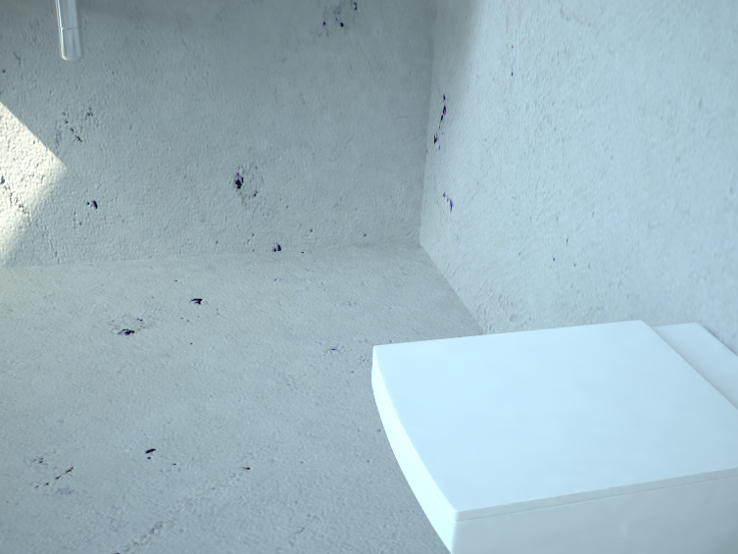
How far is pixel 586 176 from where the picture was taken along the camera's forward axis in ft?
4.46

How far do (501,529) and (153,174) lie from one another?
1.45m

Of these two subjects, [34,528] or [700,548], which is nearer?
[700,548]

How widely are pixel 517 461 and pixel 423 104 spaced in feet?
4.62

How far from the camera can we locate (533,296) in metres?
1.59

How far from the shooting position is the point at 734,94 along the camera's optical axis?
39.3 inches

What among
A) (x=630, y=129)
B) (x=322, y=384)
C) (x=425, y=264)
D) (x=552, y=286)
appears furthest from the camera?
(x=425, y=264)

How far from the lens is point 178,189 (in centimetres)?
204

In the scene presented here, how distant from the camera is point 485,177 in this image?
178 cm

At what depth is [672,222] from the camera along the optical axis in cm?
114

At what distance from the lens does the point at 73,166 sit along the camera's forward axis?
1953mm

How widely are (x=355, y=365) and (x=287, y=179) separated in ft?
1.91

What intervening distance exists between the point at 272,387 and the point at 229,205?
2.01ft

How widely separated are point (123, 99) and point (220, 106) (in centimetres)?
20

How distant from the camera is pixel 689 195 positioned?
3.61 feet

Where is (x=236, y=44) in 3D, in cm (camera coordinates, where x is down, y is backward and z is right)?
(-51, -192, -29)

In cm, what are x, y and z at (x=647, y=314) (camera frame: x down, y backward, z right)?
(5, -122, 40)

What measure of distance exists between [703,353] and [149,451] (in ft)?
2.91

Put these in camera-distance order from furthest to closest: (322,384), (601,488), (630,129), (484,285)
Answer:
1. (484,285)
2. (322,384)
3. (630,129)
4. (601,488)

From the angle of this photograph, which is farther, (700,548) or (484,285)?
(484,285)

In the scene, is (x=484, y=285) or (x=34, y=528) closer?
(x=34, y=528)

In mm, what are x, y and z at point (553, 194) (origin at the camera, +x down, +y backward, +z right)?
(-142, -1480, 317)

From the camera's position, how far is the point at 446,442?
833 millimetres
